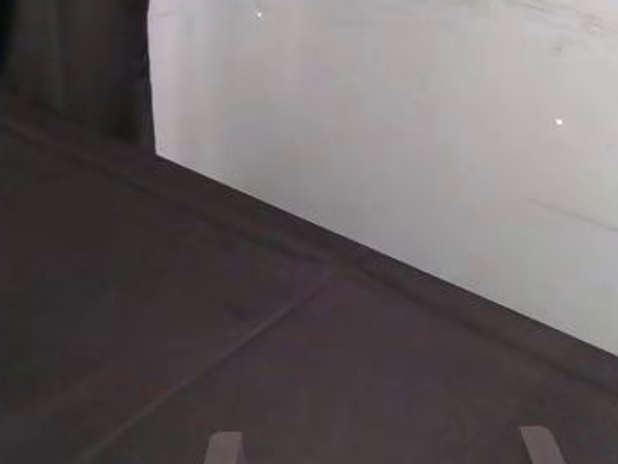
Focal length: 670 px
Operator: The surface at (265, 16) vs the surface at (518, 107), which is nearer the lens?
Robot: the surface at (518, 107)
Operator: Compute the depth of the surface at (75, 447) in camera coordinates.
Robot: 32.8 centimetres
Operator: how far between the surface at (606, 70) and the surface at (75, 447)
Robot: 52.7 centimetres
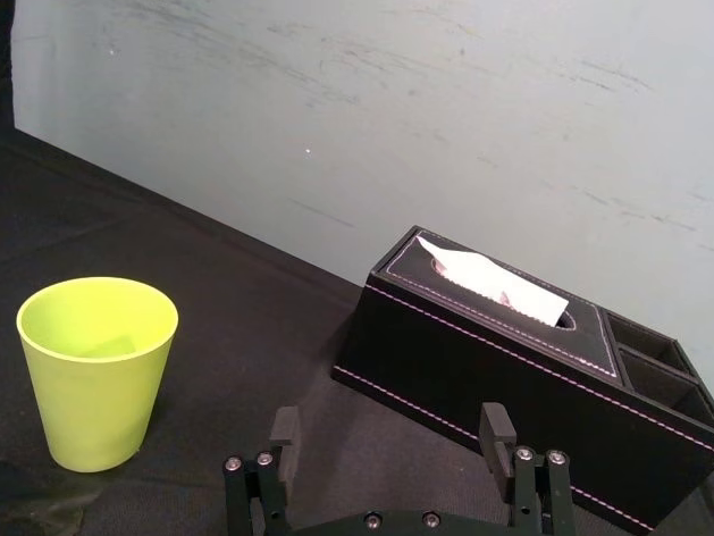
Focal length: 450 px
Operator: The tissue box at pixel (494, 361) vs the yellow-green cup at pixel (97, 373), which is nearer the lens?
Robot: the yellow-green cup
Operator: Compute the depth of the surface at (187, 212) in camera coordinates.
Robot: 49.6 centimetres
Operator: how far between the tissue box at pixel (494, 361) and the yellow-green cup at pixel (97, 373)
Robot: 22.0 centimetres
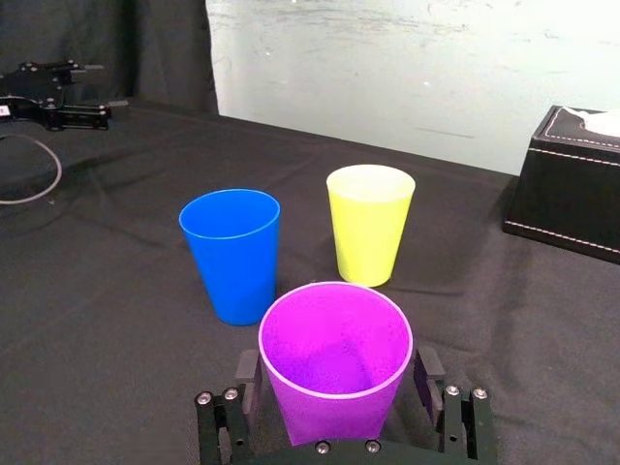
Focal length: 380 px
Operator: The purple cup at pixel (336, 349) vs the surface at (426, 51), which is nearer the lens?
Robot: the purple cup at pixel (336, 349)
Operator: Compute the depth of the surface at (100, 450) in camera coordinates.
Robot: 20.0 centimetres
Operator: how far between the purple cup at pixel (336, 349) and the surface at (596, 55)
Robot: 65.4 centimetres
